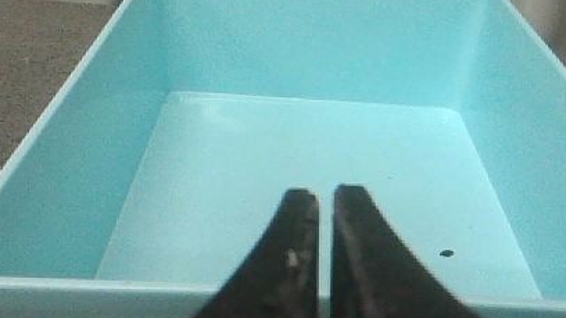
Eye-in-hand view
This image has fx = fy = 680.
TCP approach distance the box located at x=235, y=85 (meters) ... 0.37
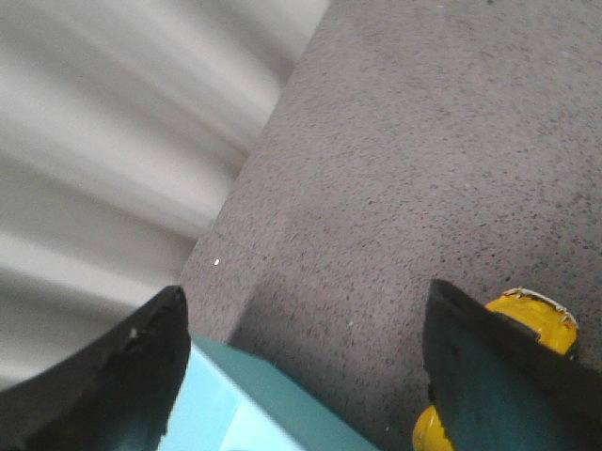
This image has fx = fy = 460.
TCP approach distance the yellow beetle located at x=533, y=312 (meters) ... 0.11
